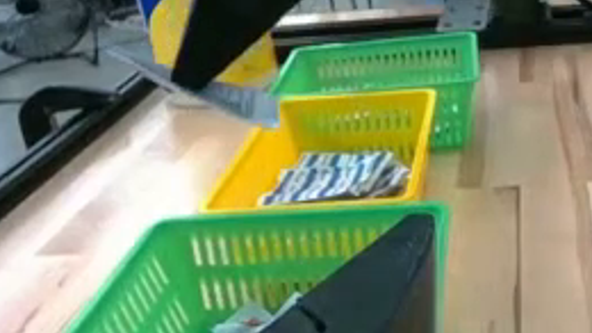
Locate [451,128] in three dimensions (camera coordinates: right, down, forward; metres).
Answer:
(0.124, -0.030, 0.578)

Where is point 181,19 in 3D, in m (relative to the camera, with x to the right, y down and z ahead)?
(-0.102, -0.138, 0.724)

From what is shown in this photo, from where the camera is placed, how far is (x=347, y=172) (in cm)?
51.7

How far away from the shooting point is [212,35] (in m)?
0.278

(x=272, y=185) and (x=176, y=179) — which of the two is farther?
(x=176, y=179)

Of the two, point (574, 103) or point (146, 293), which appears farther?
point (574, 103)

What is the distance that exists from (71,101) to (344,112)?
0.309 metres

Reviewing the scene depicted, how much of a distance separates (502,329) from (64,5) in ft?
12.264

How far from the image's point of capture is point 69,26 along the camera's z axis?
384.6cm

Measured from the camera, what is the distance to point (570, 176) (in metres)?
0.509

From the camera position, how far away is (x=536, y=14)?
0.751m

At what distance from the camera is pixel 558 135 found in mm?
571

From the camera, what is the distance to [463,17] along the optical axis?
0.798 metres

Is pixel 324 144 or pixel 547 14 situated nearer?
pixel 324 144

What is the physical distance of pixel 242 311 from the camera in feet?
1.420

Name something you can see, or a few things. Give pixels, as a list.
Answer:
- packet [219, 94]

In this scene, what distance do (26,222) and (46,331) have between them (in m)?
0.161

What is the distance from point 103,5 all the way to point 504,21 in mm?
3432
